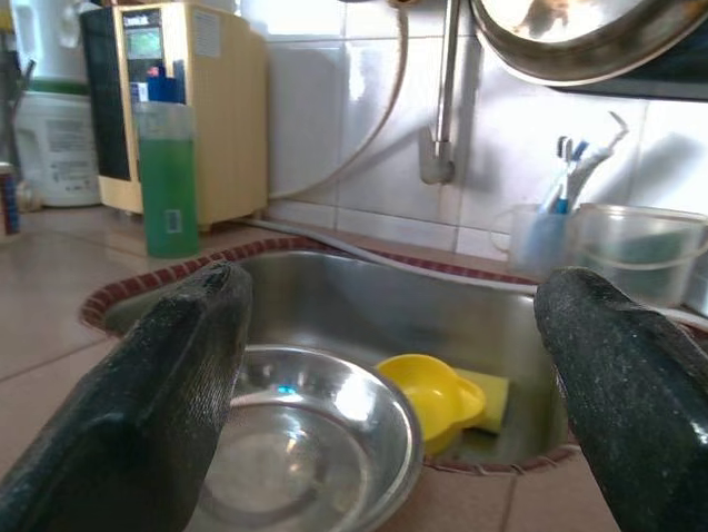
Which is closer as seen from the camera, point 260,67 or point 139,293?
point 139,293

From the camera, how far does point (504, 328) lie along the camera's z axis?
0.523 meters

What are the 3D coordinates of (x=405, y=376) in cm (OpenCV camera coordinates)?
(5.6, 12.1, 49.4)

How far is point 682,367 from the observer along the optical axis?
0.204ft

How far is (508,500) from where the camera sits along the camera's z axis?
20.7 centimetres

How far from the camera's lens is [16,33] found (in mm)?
691

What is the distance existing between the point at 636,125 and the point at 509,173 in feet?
0.476

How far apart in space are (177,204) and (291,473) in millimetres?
381

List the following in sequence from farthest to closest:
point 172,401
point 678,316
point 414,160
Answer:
point 414,160, point 678,316, point 172,401

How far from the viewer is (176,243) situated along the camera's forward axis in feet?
1.712

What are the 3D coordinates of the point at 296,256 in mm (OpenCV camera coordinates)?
(-81, -14, 627)

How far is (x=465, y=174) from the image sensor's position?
0.600 metres

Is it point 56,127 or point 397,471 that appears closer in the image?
point 397,471

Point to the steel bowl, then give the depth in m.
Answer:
(305,445), 0.229 m

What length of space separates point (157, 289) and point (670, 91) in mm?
580

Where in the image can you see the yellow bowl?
(435,395)

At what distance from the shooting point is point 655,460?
0.063m

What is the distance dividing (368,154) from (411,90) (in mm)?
107

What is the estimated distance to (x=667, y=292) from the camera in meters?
0.427
